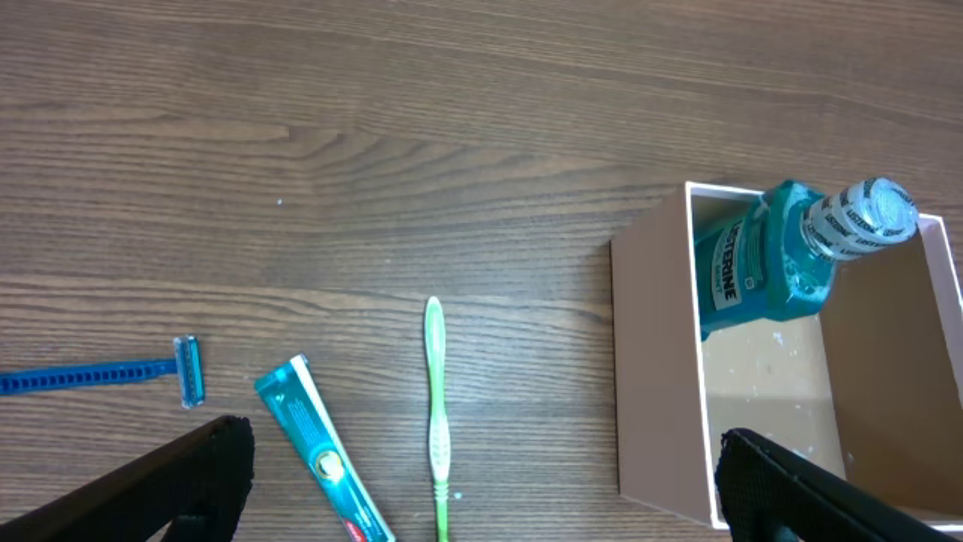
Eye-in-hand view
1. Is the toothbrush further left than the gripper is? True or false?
true
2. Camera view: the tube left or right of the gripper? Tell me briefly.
It's left for the tube.
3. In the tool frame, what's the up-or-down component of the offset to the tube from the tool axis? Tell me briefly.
15.1 cm down in the tool frame.
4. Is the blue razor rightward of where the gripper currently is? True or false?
false
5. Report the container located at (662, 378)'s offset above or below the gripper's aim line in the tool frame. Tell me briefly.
You'd move 11.0 cm down.
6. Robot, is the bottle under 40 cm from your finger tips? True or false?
true
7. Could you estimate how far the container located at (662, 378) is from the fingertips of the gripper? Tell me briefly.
It measures 22.2 cm.
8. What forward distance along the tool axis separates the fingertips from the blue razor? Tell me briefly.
Something like 16.2 cm.
